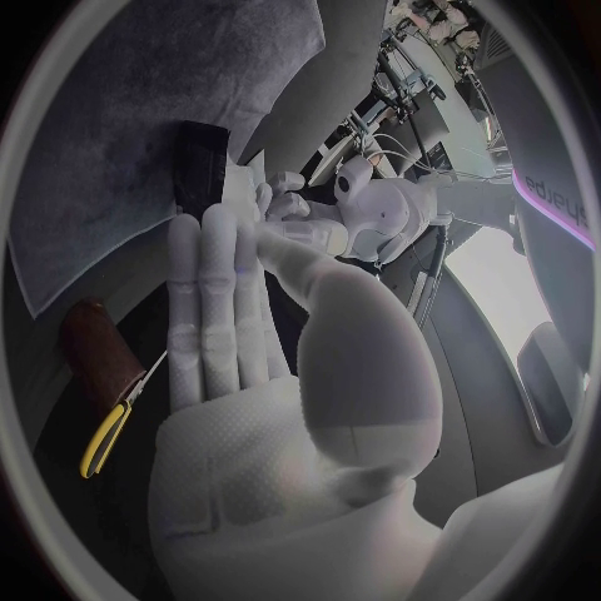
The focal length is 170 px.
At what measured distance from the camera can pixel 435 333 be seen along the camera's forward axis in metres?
1.367

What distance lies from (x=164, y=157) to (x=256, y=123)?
5.84 inches

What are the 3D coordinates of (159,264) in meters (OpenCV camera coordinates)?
(-0.248, -0.052, 0.241)

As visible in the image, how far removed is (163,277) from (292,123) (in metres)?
0.373

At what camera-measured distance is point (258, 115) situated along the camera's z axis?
18.9 cm

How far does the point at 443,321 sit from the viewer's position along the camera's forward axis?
4.352ft

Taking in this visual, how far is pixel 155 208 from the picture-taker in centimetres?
15.3

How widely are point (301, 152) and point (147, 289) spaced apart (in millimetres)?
506

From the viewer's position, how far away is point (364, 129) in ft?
2.900

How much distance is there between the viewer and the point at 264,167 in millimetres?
349

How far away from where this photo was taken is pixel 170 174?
0.142 meters

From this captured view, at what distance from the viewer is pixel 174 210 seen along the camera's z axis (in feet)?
0.619

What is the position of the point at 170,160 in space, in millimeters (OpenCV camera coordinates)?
(-138, -123, 129)

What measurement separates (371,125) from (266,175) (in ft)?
3.948

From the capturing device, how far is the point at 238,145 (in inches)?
8.37

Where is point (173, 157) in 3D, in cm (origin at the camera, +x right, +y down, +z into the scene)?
(-13.5, -12.6, 12.8)

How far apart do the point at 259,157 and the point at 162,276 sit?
10.93 inches

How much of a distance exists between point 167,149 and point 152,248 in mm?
133
